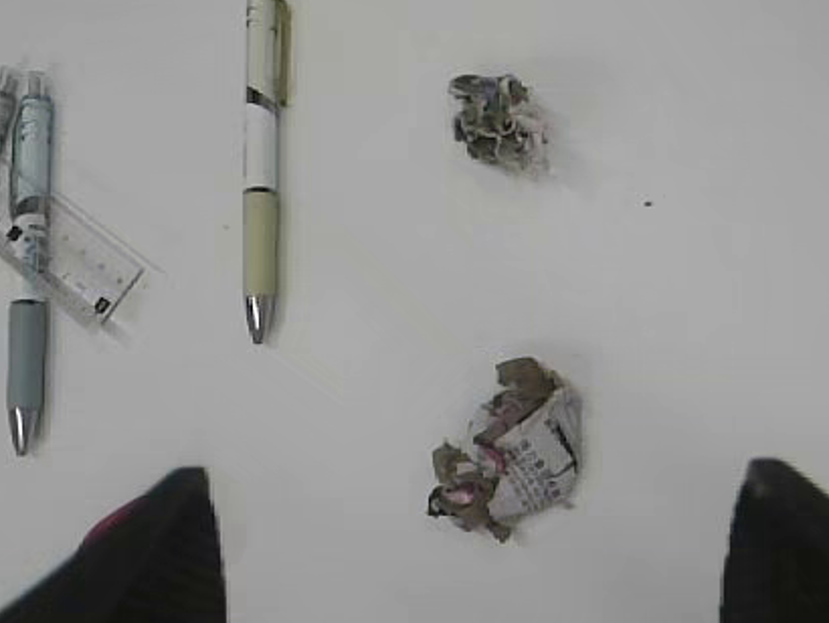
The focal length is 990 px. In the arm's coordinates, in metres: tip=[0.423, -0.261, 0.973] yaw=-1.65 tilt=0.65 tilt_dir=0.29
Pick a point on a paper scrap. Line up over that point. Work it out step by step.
Paper scrap: at (504, 472)
Spot straight below the gripper: (620, 469)
Error right in the picture ≈ -0.033 m
Error up in the picture ≈ 0.000 m
Picture right, in the arm's axes = (cos(yaw), sin(yaw)) = (cos(-1.65), sin(-1.65)) = (-0.079, -0.997)
Picture up, in the arm's axes = (-sin(yaw), cos(yaw)) = (0.997, -0.079)
Move = error right · picture right + error up · picture up = -0.033 · (-0.079, -0.997) + 0.000 · (0.997, -0.079) = (0.003, 0.033) m
New position = tip + move = (0.423, -0.261) + (0.003, 0.033) = (0.426, -0.228) m
Distance to move = √(0.003² + 0.033²) = 0.033 m
Lined up before moving (within 0.02 m)? 0.033 ≥ 0.02, so no
